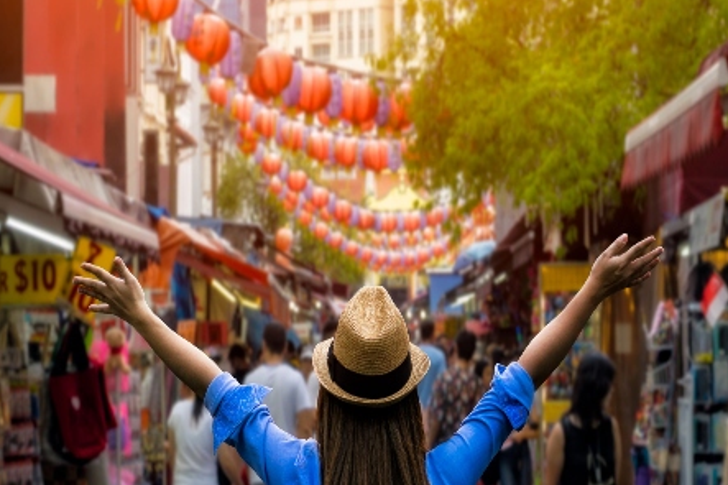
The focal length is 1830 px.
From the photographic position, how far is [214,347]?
25.2 metres

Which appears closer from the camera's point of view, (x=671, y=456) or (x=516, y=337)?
(x=671, y=456)

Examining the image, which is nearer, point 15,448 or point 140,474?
point 15,448

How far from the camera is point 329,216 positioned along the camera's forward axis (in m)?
51.1

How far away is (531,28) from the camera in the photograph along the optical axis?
2412cm

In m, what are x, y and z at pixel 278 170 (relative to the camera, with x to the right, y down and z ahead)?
(-1.98, -1.67, 42.25)

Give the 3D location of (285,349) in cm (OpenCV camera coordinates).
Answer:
(-60, 81, 1390)

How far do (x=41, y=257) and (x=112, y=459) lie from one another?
2954 mm

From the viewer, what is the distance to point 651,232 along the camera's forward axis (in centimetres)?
2071

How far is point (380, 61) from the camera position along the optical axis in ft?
84.4

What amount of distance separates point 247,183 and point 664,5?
47.9m

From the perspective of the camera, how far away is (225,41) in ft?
73.7

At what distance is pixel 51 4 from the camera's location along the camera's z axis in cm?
2657

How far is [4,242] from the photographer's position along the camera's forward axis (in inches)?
520

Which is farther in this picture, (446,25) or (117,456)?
(446,25)

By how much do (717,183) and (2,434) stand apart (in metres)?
6.50

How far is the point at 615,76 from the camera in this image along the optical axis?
821 inches

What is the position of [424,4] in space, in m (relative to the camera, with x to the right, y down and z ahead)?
(0.82, -3.22, 24.69)

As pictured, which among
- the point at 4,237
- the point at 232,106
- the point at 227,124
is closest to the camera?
the point at 4,237

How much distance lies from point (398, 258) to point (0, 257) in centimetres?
5241

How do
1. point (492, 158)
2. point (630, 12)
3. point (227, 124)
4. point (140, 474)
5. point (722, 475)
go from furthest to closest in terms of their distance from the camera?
point (227, 124) > point (492, 158) > point (630, 12) > point (140, 474) > point (722, 475)

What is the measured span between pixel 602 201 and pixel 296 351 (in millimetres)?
4718

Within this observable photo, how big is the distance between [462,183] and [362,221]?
25325mm
